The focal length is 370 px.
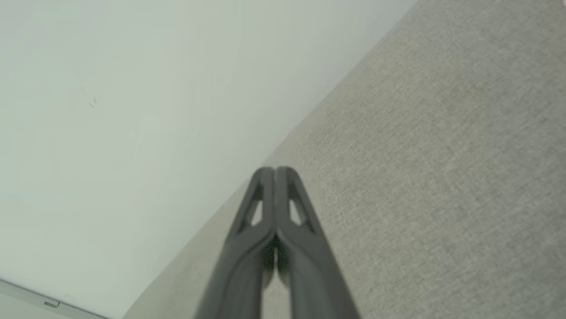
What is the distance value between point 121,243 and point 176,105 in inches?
16.67

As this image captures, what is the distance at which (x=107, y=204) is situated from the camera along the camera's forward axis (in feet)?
2.663

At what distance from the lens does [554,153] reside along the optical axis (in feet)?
0.586

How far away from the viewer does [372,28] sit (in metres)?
0.596

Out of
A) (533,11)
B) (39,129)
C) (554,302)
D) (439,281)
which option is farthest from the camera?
(39,129)

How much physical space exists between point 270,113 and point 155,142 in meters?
0.239

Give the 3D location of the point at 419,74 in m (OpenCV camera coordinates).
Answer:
(0.112, -0.070, 0.303)

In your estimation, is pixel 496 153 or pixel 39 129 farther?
pixel 39 129

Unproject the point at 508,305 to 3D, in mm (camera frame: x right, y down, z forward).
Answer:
(98, 63, 160)

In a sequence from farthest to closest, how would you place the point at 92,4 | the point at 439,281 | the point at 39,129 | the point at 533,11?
1. the point at 39,129
2. the point at 92,4
3. the point at 533,11
4. the point at 439,281

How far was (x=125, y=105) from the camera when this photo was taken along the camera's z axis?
2.210ft

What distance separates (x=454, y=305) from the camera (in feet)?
0.585

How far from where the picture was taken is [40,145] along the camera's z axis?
0.728 meters

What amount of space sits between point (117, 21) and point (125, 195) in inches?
14.79

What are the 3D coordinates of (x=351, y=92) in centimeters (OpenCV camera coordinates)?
(7.3, -7.3, 39.6)

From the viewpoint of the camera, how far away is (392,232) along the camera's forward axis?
0.231 meters

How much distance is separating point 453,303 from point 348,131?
19.3cm

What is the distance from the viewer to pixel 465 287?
0.178 metres

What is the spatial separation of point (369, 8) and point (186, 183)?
48.8 centimetres

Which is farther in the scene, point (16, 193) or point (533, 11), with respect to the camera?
point (16, 193)

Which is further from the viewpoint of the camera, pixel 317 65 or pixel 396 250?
pixel 317 65

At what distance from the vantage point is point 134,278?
3.172 feet

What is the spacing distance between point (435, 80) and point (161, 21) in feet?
1.550
